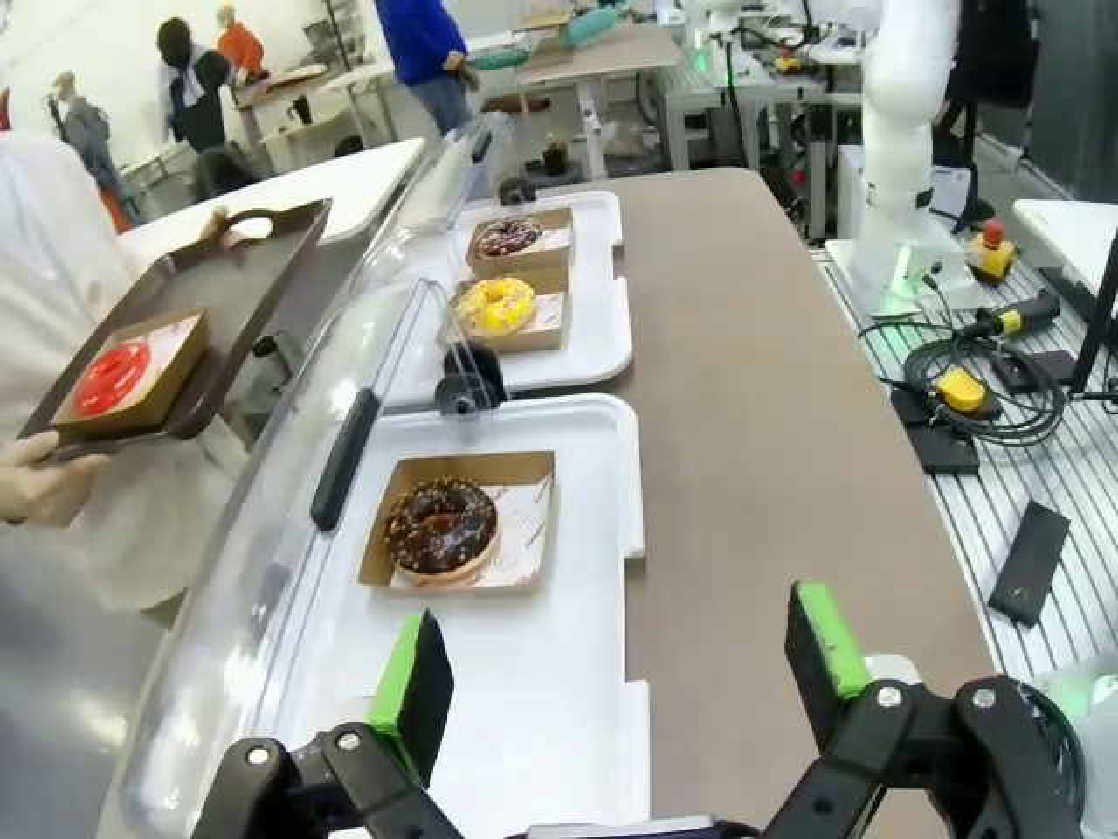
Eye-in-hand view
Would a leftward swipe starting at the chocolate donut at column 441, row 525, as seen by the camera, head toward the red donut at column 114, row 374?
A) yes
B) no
A
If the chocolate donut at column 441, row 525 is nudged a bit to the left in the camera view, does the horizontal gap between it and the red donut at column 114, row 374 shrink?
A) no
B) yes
B
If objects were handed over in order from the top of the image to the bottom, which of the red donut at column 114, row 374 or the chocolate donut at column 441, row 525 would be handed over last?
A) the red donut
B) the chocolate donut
B
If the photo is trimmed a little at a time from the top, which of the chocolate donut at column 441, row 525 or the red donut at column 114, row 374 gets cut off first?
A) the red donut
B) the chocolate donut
A
